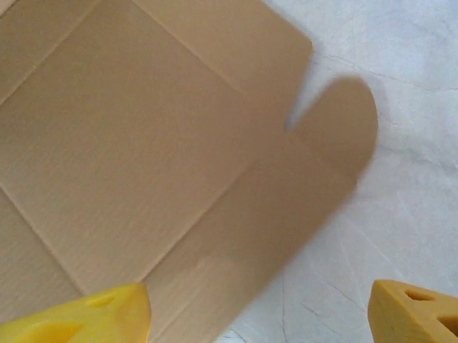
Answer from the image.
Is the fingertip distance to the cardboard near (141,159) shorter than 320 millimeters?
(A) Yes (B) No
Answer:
(A)
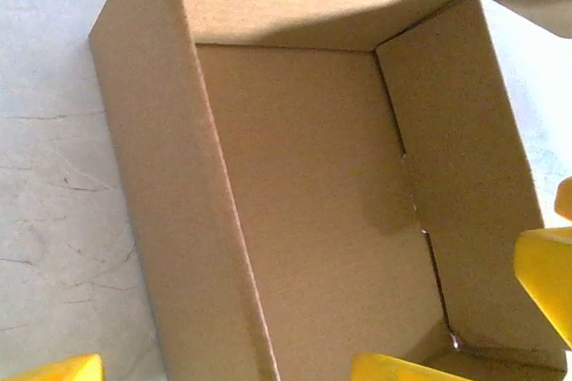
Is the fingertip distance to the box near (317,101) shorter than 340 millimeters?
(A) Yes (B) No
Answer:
(A)
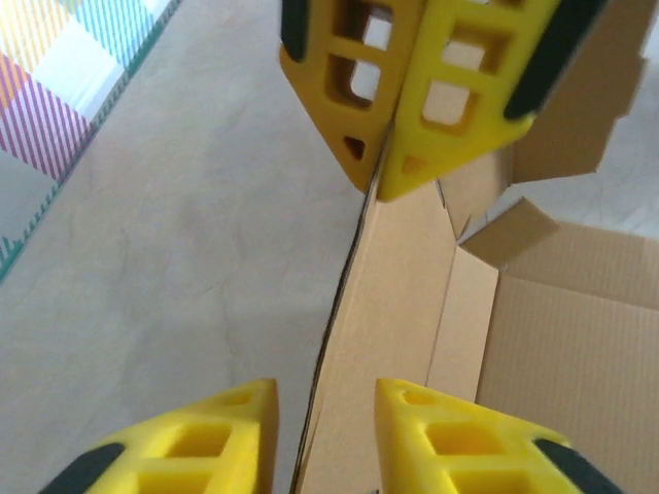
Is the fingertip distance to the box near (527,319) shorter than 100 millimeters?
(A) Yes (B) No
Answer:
(B)
